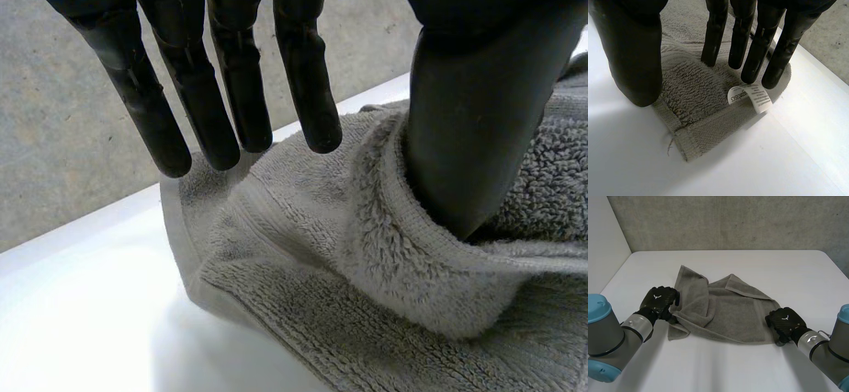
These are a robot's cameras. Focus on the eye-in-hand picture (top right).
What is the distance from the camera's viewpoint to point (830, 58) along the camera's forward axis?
56.6 cm

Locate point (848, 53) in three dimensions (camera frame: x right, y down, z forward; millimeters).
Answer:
(440, -142, 532)

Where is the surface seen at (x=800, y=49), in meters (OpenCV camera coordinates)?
(0.297, -0.169, 0.570)

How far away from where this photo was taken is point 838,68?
55.6cm

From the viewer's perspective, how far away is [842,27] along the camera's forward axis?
20.81 inches

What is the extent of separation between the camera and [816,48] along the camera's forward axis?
1.924 feet

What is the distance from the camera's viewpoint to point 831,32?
55.0cm

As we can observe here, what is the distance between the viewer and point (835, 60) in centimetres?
55.9

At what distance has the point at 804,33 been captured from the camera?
1.976 feet

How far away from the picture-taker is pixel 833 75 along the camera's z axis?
0.539 m

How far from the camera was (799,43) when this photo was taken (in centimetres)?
61.9
